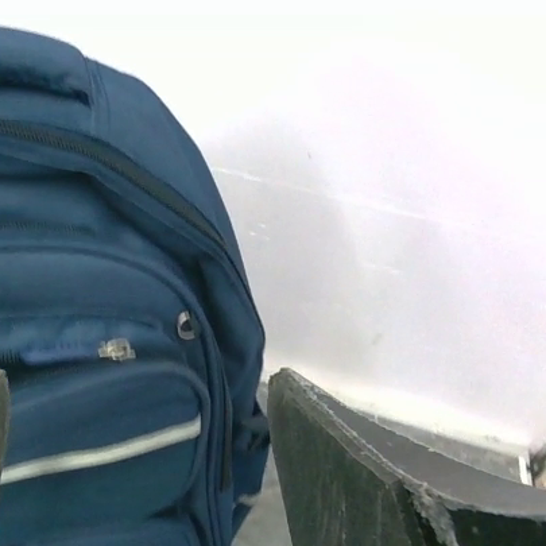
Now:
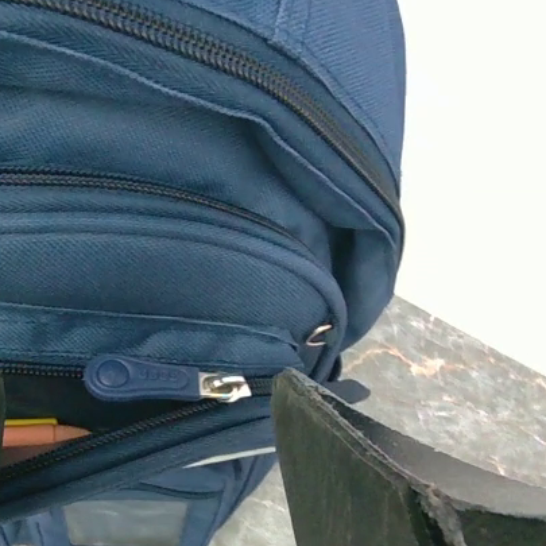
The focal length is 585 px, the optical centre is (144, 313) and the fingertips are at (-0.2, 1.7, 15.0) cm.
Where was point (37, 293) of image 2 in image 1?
out of view
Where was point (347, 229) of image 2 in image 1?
[192, 261]
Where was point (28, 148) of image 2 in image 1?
out of view
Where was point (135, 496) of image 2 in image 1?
out of view
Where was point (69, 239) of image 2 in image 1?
out of view
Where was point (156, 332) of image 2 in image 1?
[67, 325]
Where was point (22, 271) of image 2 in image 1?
out of view
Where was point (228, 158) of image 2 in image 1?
[90, 209]
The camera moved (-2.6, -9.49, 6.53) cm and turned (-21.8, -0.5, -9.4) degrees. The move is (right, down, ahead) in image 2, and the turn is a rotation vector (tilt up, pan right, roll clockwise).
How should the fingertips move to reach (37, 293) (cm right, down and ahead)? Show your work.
Same point in image 1: out of view, so can't triangulate
Depth ~ 14.6 cm
Right of the camera = (x - centre x) * depth / focal length = (37 - 144) * 14.6 / 585 = -2.7 cm
Down from the camera = (y - centre y) * depth / focal length = (293 - 313) * 14.6 / 585 = -0.5 cm
Offset = (right, down, depth) - fingertips = (-2.7, -0.5, 14.6) - (-0.2, 1.7, 15.0) = (-2.5, -2.2, -0.4) cm
Between the fingers? maybe
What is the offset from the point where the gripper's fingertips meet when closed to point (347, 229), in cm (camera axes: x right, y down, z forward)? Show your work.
Same point in image 1: (192, 261)
Lens distortion: small
With the camera's turn undone = (192, 261) rotated by (21.8, 0.5, 9.4) degrees = (231, 28)
Parallax in y = 28 - 229 = -201 px
Pixels from centre = 28 - 313 = -285 px
Depth = (focal length * move down - pixels from centre * move ahead) / parallax = (585 * (-9.49) - (-285) * 6.53) / (-201) = (-5551.65 - (-1861.05)) / (-201) = -3690.6 / (-201) = 18.4 cm
Right of the camera = (x - centre x) * depth / focal length = (347 - 144) * 18.4 / 585 = 6.4 cm
Down from the camera = (y - centre y) * depth / focal length = (229 - 313) * 18.4 / 585 = -2.6 cm
Offset = (right, down, depth) - fingertips = (6.4, -2.6, 18.4) - (-0.2, 1.7, 15.0) = (6.6, -4.3, 3.4) cm
Between the fingers? no
